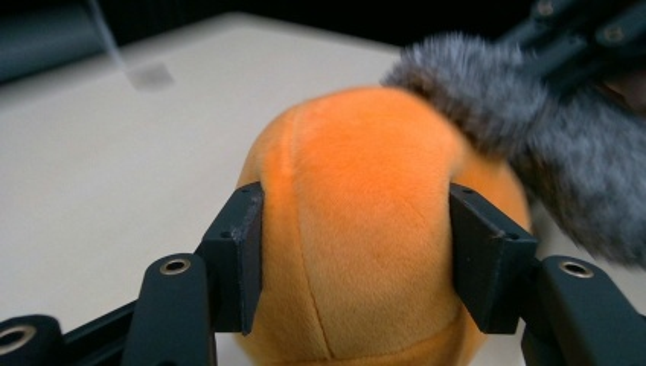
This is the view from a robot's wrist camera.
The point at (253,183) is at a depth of 9.7 centimetres.
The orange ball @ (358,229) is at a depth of 8.4 centimetres.
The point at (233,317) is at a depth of 7.3 centimetres.
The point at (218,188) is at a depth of 26.2 centimetres.
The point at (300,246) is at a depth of 8.4 centimetres.
